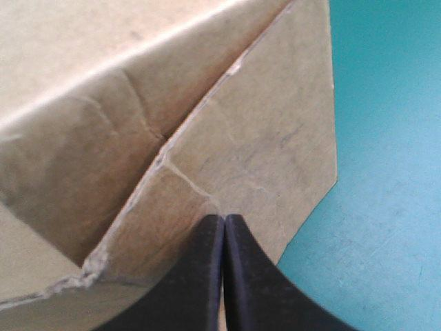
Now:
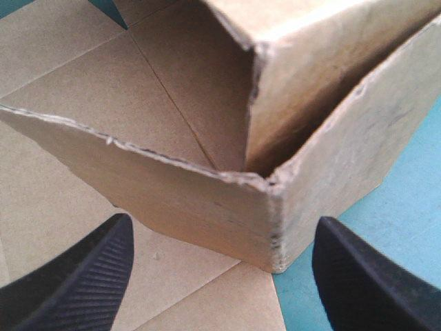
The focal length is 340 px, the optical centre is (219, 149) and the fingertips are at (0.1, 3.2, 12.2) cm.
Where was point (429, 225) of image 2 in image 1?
[389, 236]
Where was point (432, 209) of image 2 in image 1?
[391, 216]
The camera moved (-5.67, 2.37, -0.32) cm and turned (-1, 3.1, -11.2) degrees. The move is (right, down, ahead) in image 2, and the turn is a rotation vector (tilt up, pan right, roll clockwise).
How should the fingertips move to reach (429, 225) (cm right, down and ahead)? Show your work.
Same point in image 1: (389, 236)
Lens distortion: small
Without the rotation = (389, 236) rotated by (1, -3.1, 11.2) degrees = (347, 256)
Disparity in x = 347 − 429 = -82 px
Pixels from centre = 347 − 219 = 128 px
Depth = (focal length × move right − pixels from centre × move ahead) ÷ disparity = (340 × (-5.67) − 128 × (-0.32)) ÷ (-82) = (-1927.8 − (-40.96)) ÷ (-82) = -1886.84 ÷ (-82) = 23.0 cm
Right of the camera ≈ 14.0 cm
Down from the camera ≈ 5.1 cm
From the fingertips = (right, down, depth) − fingertips = (14.0, 5.1, 23.0) − (0.1, 3.2, 12.2) = (13.9, 1.9, 10.8) cm
Between the fingers? no
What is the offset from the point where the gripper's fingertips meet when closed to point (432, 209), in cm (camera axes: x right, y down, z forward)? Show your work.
Same point in image 1: (391, 216)
Lens distortion: small
Without the rotation = (391, 216) rotated by (1, -3.1, 11.2) degrees = (353, 238)
Disparity in x = 353 − 432 = -79 px
Pixels from centre = 353 − 219 = 134 px
Depth = (focal length × move right − pixels from centre × move ahead) ÷ disparity = (340 × (-5.67) − 134 × (-0.32)) ÷ (-79) = (-1927.8 − (-42.88)) ÷ (-79) = -1884.92 ÷ (-79) = 23.9 cm
Right of the camera ≈ 14.8 cm
Down from the camera ≈ 4.2 cm
From the fingertips = (right, down, depth) − fingertips = (14.8, 4.2, 23.9) − (0.1, 3.2, 12.2) = (14.7, 1.0, 11.7) cm
Between the fingers? no
